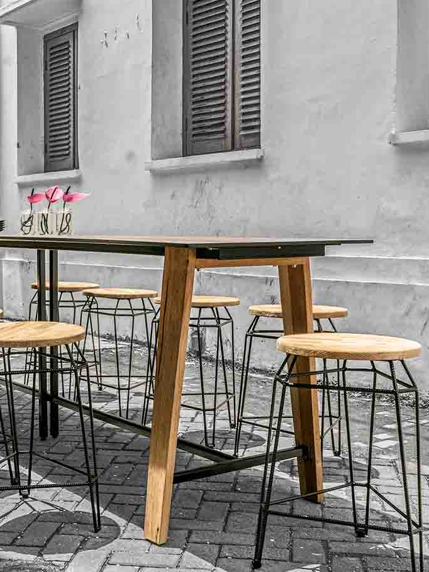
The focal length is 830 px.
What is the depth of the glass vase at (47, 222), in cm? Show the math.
Edges: (47, 209), (47, 235)
Physical size: about 15.1 cm
Apparent size = 235 - 209 = 26 px
Depth = focal length * physical size / apparent size = 830 * 15.1 / 26 = 482.0 cm
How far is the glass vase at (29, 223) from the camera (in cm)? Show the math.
Edges: (28, 211), (28, 235)
Physical size: about 15.3 cm
Apparent size = 235 - 211 = 24 px
Depth = focal length * physical size / apparent size = 830 * 15.3 / 24 = 529.1 cm
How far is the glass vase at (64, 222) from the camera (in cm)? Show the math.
Edges: (64, 209), (64, 235)
Physical size: about 15.1 cm
Apparent size = 235 - 209 = 26 px
Depth = focal length * physical size / apparent size = 830 * 15.1 / 26 = 482.0 cm
